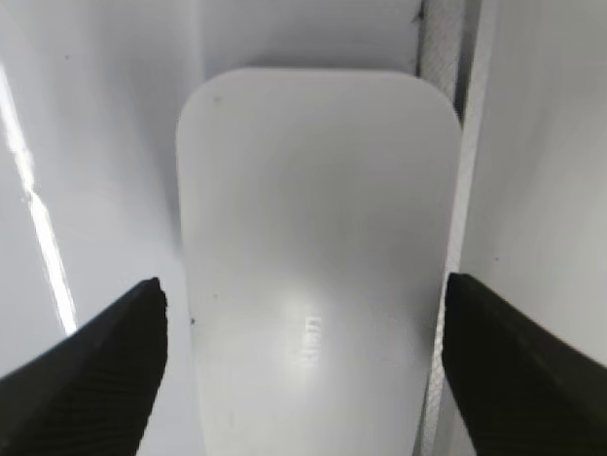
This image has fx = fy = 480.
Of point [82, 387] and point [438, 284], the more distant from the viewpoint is point [438, 284].
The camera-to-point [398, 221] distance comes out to 4.6 inches.
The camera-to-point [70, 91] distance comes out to 5.2 inches.
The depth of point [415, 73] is 4.8 inches.
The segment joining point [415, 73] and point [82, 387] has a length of 4.0 inches.
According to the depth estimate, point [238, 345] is 5.2 inches from the camera.
